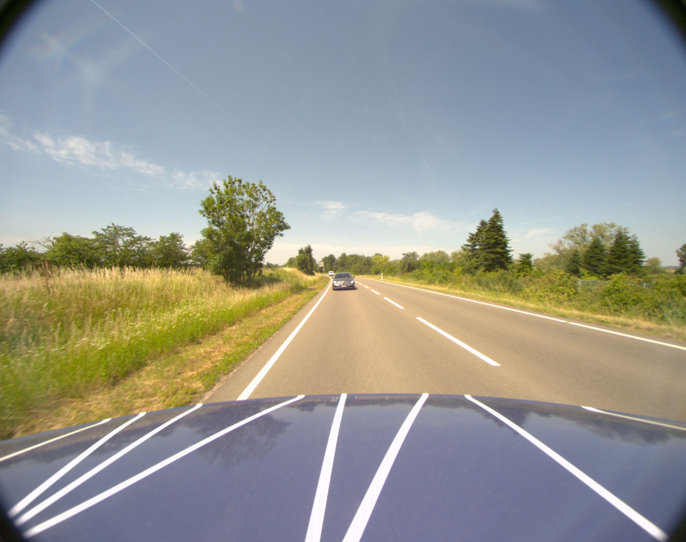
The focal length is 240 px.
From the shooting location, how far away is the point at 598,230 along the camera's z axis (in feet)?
230

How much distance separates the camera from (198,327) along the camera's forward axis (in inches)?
247

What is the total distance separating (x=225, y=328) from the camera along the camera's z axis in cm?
770

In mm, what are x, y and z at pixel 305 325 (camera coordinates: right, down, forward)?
(-1240, 1636, 7638)

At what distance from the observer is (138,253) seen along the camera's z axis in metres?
30.4

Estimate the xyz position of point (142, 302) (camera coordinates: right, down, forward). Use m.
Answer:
(-6.74, 0.97, 8.05)

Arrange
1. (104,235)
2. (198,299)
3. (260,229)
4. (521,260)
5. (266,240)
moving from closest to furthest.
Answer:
(198,299), (266,240), (260,229), (104,235), (521,260)

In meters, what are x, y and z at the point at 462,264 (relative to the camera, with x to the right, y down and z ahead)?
(38.52, -3.00, 78.70)

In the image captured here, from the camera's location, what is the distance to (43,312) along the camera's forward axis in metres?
4.80

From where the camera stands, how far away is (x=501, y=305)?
10.4 m

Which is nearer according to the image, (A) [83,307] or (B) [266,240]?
(A) [83,307]

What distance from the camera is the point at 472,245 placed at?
66691mm

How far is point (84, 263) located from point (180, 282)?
102 ft

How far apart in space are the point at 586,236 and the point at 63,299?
10519 centimetres

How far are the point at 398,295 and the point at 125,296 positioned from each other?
12938mm

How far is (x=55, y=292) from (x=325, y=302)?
9.53m

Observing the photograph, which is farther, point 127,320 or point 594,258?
point 594,258

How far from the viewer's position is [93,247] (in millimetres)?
28342

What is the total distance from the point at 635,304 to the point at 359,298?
1092cm

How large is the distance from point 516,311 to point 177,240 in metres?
37.3

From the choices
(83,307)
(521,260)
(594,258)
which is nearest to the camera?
(83,307)

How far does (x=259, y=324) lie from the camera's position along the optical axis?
822cm

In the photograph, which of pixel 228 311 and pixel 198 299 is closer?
pixel 228 311
